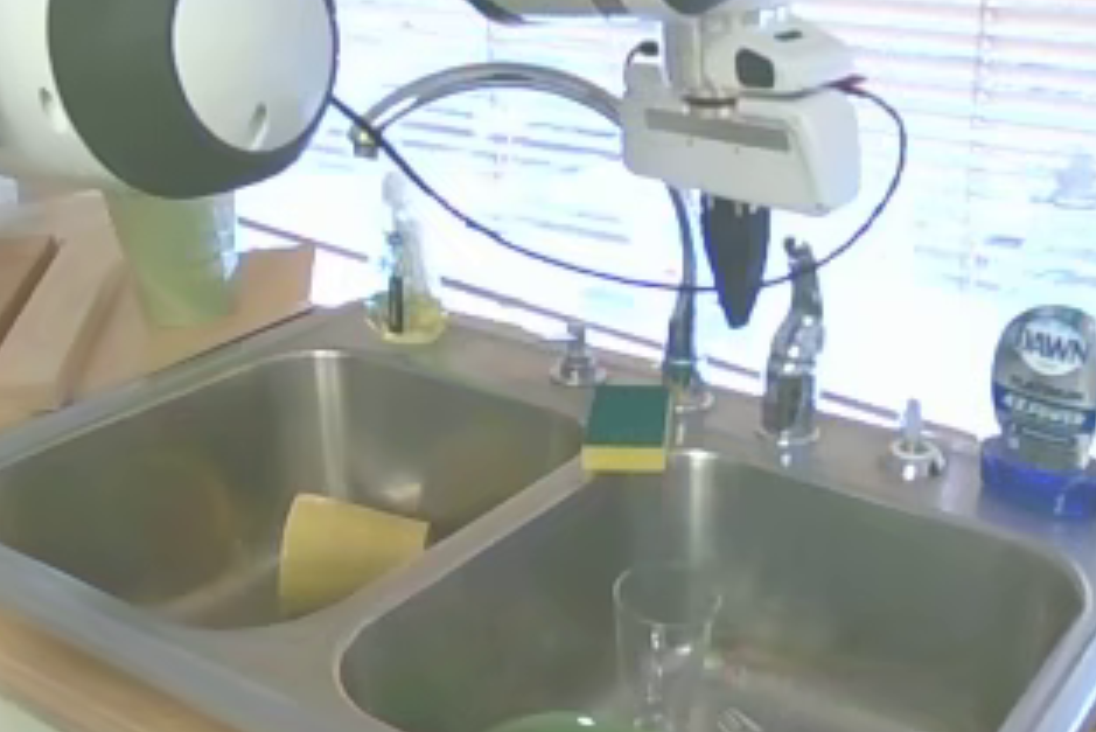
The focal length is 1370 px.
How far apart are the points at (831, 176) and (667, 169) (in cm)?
14.7
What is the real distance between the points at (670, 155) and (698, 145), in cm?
3.2
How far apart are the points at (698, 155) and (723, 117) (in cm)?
3.9
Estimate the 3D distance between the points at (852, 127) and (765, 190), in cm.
6.9
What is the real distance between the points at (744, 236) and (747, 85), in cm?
11.5
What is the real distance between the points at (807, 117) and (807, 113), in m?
0.002
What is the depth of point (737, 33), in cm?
85.0
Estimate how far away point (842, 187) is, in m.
0.86
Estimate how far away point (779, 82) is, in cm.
82.5
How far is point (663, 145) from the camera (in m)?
0.95
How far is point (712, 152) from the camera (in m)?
0.91
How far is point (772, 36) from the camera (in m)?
0.85
